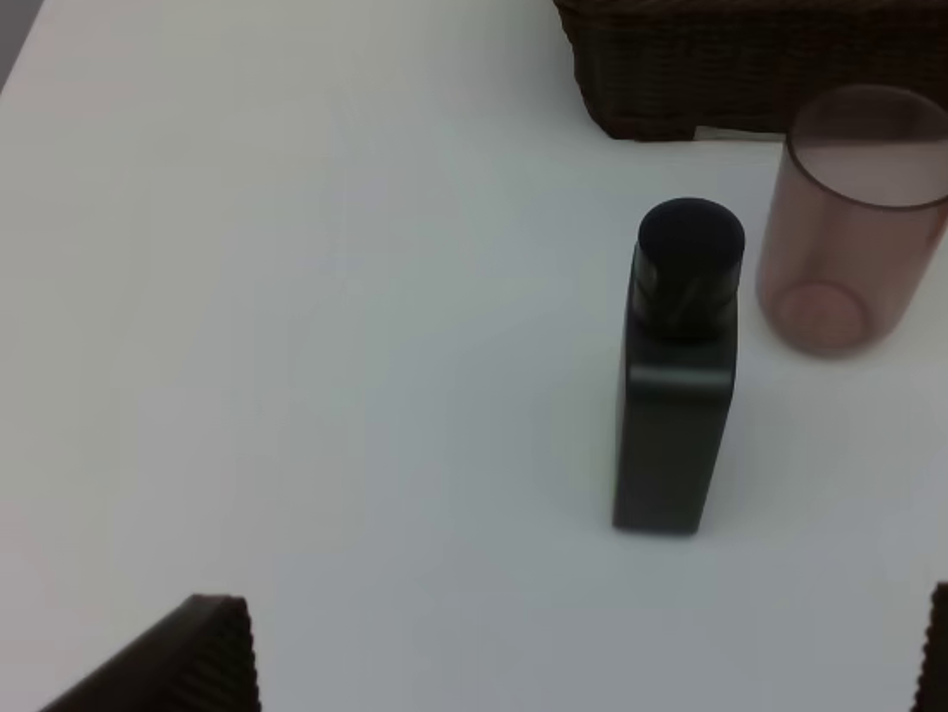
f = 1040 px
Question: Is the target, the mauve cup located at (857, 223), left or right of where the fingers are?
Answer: right

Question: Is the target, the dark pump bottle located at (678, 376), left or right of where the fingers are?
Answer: right

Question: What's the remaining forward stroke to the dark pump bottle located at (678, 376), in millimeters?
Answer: 184 mm

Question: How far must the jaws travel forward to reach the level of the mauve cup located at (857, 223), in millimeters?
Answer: 253 mm

